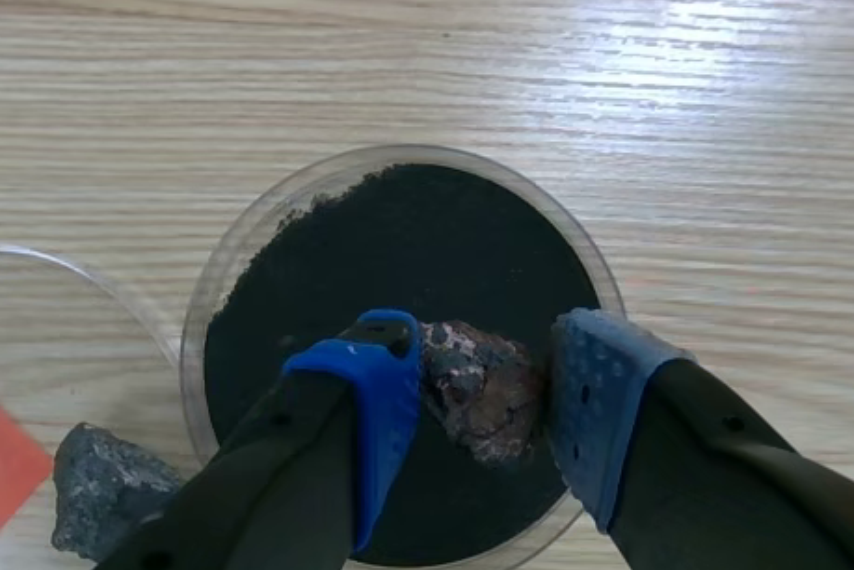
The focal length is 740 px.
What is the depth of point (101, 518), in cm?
14.2
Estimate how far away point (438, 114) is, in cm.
16.0
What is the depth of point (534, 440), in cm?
15.4
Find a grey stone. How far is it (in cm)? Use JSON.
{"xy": [105, 488], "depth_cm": 14.3}
